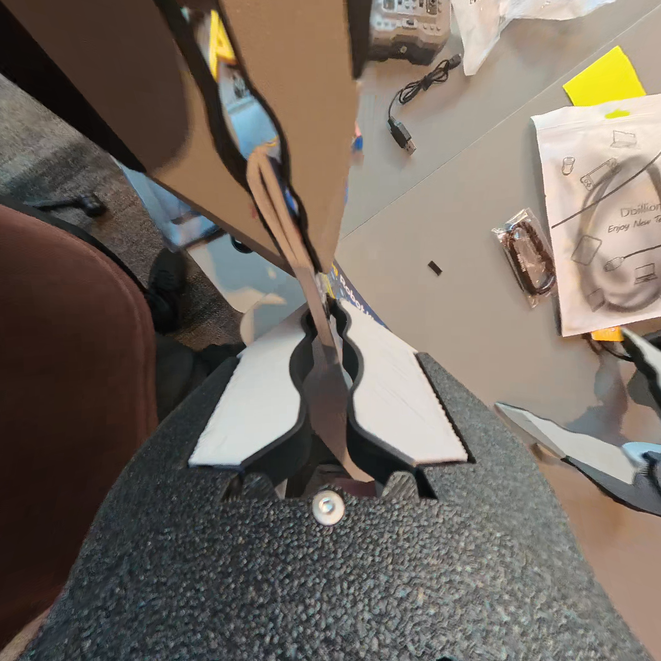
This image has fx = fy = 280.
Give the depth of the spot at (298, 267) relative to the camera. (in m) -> 0.094 m
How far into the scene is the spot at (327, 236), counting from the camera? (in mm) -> 100 mm
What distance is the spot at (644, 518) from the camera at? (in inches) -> 12.2 in
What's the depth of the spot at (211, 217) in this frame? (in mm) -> 89 mm
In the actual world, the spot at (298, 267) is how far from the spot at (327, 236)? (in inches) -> 0.7 in
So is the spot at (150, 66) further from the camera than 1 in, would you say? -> yep
